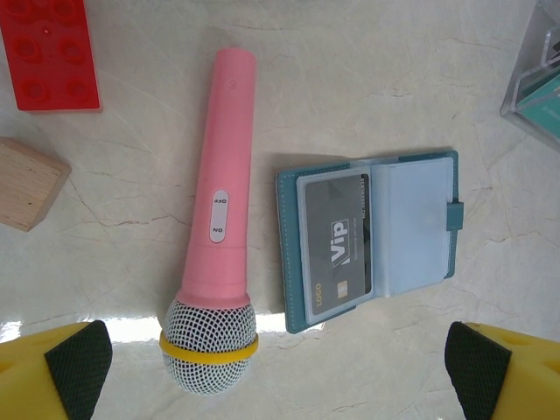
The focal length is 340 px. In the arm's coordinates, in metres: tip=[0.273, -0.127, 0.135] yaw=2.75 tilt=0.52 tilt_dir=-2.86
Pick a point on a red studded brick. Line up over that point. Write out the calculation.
Red studded brick: at (48, 52)
Where the gripper would land: (206, 261)
Offset right in the picture ≈ -0.061 m
Offset up in the picture ≈ 0.095 m
Picture right, in the arm's axes = (cos(yaw), sin(yaw)) = (cos(2.75), sin(2.75)) = (-0.924, 0.382)
Picture up, in the arm's axes = (-sin(yaw), cos(yaw)) = (-0.382, -0.924)
Move = offset right × picture right + offset up × picture up = -0.061 × (-0.924, 0.382) + 0.095 × (-0.382, -0.924) = (0.020, -0.111) m
Target = tip + move = (0.273, -0.127) + (0.020, -0.111) = (0.293, -0.238) m
Distance to move = √(0.020² + (-0.111)²) = 0.113 m
Lined up before the move (within 0.02 m)? 0.113 ≥ 0.02, so no
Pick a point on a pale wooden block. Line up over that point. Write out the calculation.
Pale wooden block: at (26, 182)
Where the gripper would land: (206, 261)
Offset right in the picture ≈ -0.071 m
Offset up in the picture ≈ 0.042 m
Picture right, in the arm's axes = (cos(yaw), sin(yaw)) = (cos(2.75), sin(2.75)) = (-0.924, 0.382)
Picture up, in the arm's axes = (-sin(yaw), cos(yaw)) = (-0.382, -0.924)
Move = offset right × picture right + offset up × picture up = -0.071 × (-0.924, 0.382) + 0.042 × (-0.382, -0.924) = (0.050, -0.066) m
Target = tip + move = (0.273, -0.127) + (0.050, -0.066) = (0.323, -0.193) m
Distance to move = √(0.050² + (-0.066)²) = 0.083 m
Lined up before the move (within 0.02 m)? 0.083 ≥ 0.02, so no
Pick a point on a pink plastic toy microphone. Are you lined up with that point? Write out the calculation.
Pink plastic toy microphone: at (223, 254)
Where the gripper would land: (206, 261)
Offset right in the picture ≈ 0.008 m
Offset up in the picture ≈ 0.003 m
Picture right, in the arm's axes = (cos(yaw), sin(yaw)) = (cos(2.75), sin(2.75)) = (-0.924, 0.382)
Picture up, in the arm's axes = (-sin(yaw), cos(yaw)) = (-0.382, -0.924)
Move = offset right × picture right + offset up × picture up = 0.008 × (-0.924, 0.382) + 0.003 × (-0.382, -0.924) = (-0.009, 0.000) m
Target = tip + move = (0.273, -0.127) + (-0.009, 0.000) = (0.264, -0.127) m
Distance to move = √((-0.009)² + 0.000²) = 0.009 m
Lined up (within 0.02 m)? 0.009 < 0.02, so yes
